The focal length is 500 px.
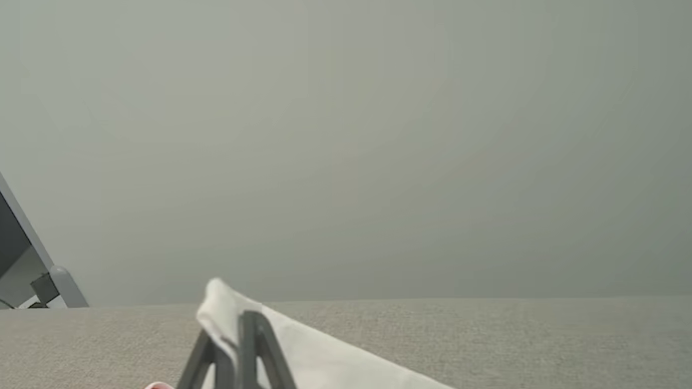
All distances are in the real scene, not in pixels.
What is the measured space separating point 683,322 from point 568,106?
0.257m

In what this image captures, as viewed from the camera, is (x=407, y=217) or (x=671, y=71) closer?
(x=671, y=71)

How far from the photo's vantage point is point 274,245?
63.3cm

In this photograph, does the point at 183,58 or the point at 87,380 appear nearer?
the point at 87,380

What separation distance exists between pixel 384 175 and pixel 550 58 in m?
0.180

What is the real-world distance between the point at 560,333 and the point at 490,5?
290 mm

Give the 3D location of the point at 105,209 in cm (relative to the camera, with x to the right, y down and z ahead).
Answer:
(-33.1, 1.7, 63.7)

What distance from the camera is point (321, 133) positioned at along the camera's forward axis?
1.785 feet

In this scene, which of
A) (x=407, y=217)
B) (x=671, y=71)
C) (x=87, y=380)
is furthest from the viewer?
(x=407, y=217)

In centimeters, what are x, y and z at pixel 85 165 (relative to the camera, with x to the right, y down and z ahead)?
(-33.7, -4.1, 59.6)

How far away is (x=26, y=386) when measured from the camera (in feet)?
0.976

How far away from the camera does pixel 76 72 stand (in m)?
0.523

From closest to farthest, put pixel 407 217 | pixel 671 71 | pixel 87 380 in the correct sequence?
pixel 87 380
pixel 671 71
pixel 407 217

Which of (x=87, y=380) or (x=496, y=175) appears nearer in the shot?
(x=87, y=380)

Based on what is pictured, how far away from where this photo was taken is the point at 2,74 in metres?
0.530

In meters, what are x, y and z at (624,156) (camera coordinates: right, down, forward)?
(0.248, -0.032, 0.520)

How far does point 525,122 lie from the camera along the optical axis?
1.686ft

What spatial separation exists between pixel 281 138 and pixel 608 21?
0.300 m

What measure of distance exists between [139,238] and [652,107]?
0.586m

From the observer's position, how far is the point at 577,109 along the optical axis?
0.502m

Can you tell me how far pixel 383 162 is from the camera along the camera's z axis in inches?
21.80

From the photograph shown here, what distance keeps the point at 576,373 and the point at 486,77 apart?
0.304 meters

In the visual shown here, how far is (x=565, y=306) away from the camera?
319mm
